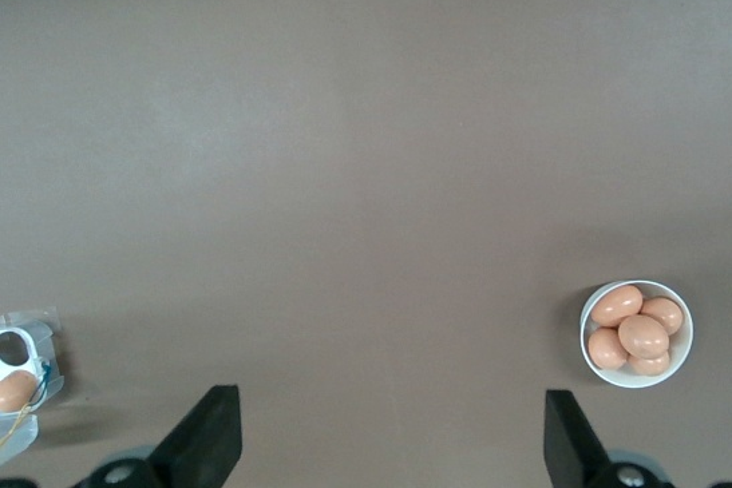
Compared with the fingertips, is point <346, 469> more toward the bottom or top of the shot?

Bottom.

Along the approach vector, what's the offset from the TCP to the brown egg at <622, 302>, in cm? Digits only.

37.1

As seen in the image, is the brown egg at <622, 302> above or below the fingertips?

Above.

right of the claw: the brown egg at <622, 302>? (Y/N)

Y.

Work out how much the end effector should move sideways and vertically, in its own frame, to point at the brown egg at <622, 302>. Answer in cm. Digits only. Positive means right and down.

(21.5, 8.0)

